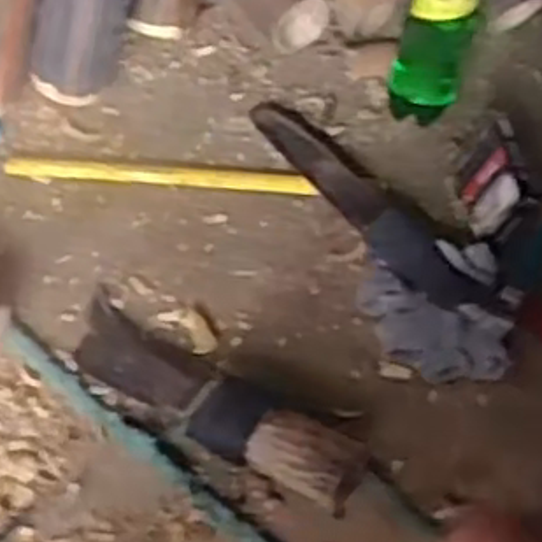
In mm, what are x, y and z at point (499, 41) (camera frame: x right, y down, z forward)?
(202, -203, 957)

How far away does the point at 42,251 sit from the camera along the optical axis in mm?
809

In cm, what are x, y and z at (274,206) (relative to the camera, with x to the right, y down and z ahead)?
(0.3, -5.1, 84.7)

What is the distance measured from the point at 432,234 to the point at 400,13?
23.9 centimetres

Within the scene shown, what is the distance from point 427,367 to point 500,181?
0.16 metres

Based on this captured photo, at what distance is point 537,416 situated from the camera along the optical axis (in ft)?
2.48

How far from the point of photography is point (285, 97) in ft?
3.02

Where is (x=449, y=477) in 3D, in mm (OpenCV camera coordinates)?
(123, 142, 750)

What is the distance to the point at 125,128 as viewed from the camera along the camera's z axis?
2.905 feet

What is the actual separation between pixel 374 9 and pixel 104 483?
0.48m

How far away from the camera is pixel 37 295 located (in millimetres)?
786

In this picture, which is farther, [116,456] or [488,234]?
[488,234]

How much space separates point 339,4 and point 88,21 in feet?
0.75

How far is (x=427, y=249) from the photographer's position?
0.80 m

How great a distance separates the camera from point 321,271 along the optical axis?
0.82 m

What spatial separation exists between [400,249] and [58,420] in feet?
0.90

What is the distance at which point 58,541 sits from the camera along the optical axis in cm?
67.2

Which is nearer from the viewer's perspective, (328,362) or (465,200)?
(328,362)

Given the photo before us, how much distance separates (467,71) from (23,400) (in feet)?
1.53

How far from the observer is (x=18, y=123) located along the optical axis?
0.88 m
